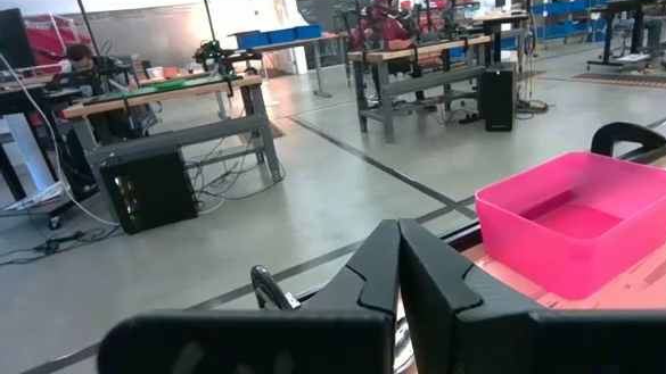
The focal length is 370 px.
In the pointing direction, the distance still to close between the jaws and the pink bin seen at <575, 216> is 29.7 cm.
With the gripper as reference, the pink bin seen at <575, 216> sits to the right.
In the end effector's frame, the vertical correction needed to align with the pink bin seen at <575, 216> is 14.3 cm down.
